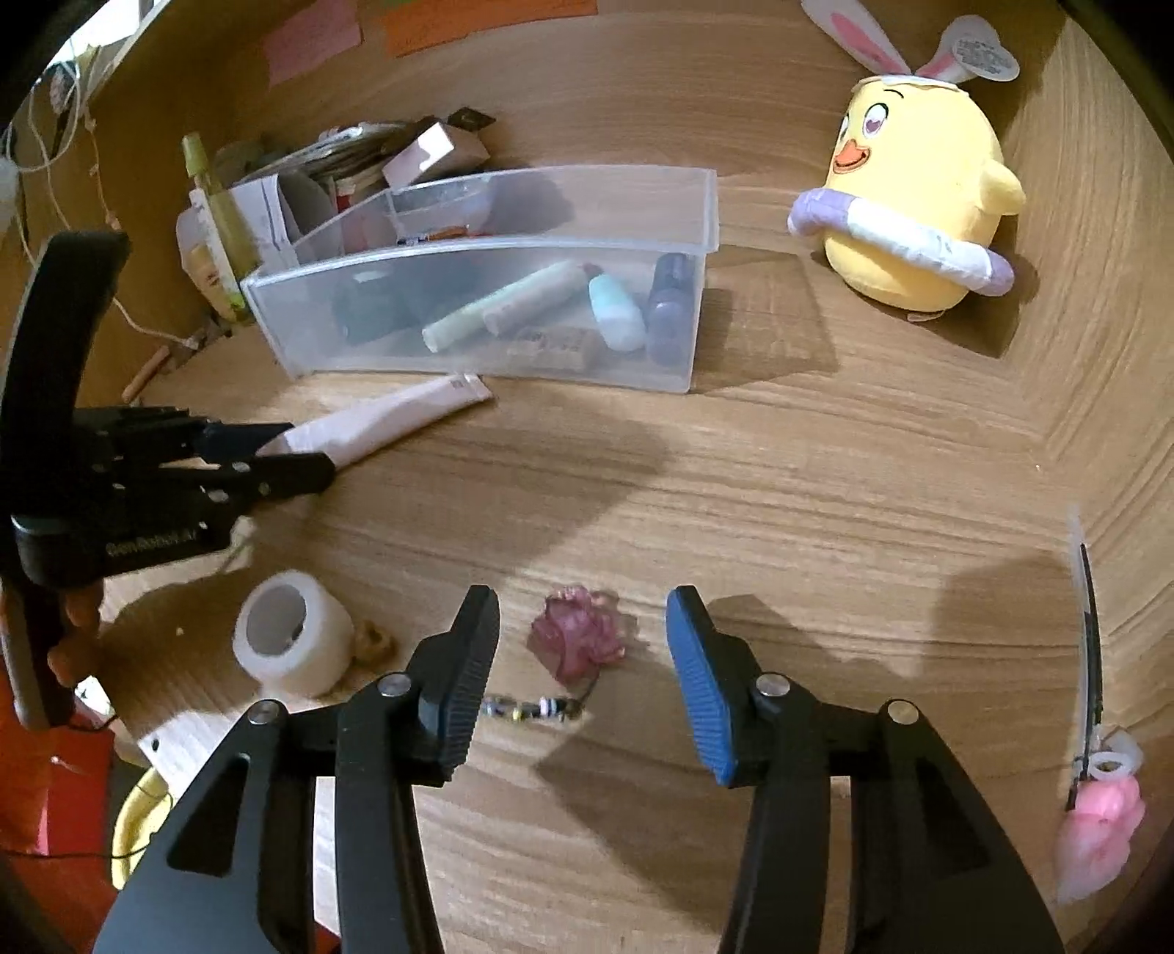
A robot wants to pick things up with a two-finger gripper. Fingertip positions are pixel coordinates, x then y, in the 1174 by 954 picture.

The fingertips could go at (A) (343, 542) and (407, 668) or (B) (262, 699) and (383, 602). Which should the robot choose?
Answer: B

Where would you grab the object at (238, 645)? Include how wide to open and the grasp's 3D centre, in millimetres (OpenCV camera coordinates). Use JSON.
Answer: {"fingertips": [[245, 685], [396, 593]], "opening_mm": 71, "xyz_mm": [-90, 53, 128]}

